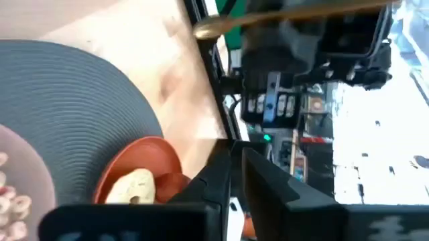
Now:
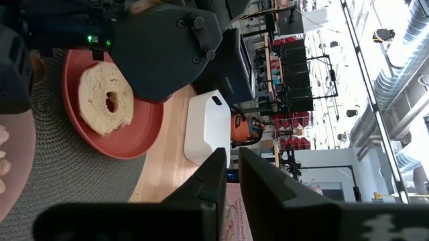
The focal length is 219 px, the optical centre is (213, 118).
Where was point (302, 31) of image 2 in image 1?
[332, 138]
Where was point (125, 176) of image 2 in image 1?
out of view
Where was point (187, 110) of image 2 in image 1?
hidden
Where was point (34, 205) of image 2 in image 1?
out of view
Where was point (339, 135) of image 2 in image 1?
out of view
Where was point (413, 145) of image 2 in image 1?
out of view
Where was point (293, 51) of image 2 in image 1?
[320, 155]
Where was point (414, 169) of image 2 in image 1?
out of view
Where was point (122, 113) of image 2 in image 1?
hidden
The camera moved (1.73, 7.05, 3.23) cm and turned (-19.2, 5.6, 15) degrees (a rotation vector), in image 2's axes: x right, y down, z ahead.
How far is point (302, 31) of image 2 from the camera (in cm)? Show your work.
Same point in image 1: (332, 138)
Lens distortion: small
Corrected for the turn = (332, 138) rotated by (19.2, -5.6, -15) degrees = (302, 36)
Shift in y = 36 - 31 = 5 px, too small to triangulate
Depth ≈ 338.4 cm
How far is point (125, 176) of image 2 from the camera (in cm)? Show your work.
Same point in image 1: out of view, so can't triangulate
Depth ≈ 35.2 cm
